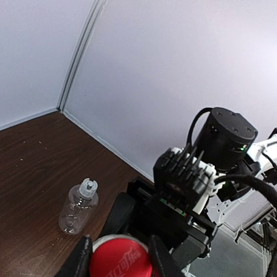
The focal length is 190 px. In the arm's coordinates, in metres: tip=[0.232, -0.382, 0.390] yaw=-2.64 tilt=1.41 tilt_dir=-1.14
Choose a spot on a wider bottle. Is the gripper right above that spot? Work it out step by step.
Wider bottle: at (79, 209)
Spot straight below the gripper: (120, 244)
Error right in the image ≈ 0.013 m, ignoring height (the point only appears left of the landing spot because of the viewpoint)
Error up in the image ≈ 0.196 m
Image right, in the arm's axes = (cos(yaw), sin(yaw)) = (cos(-2.64), sin(-2.64)) = (-0.877, -0.481)
Image up, in the arm's axes = (-sin(yaw), cos(yaw)) = (0.481, -0.877)
Move = error right * image right + error up * image up = 0.013 * (-0.877, -0.481) + 0.196 * (0.481, -0.877) = (0.083, -0.178) m
New position = tip + move = (0.232, -0.382) + (0.083, -0.178) = (0.315, -0.560) m
Distance to move = sqrt(0.083^2 + (-0.178)^2) = 0.196 m
Lined up (within 0.02 m)? 0.196 >= 0.02, so no
